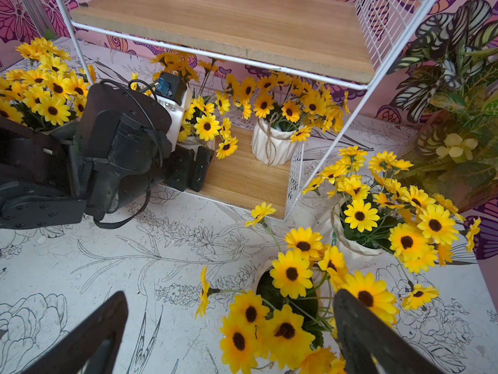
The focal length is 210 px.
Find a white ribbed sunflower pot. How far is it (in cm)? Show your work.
Pixel: (274, 150)
Edge pixels: (252, 137), (293, 151)
Apparent span = √((293 − 252)² + (151 − 137)²) = 43 px
Real span ≈ 8.7 cm
Depth = focal length × real span ÷ apparent span = 210 × 8.7 ÷ 43 = 42.5 cm
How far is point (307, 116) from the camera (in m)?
0.330
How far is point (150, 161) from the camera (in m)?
0.221
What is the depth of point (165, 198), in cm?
38.4
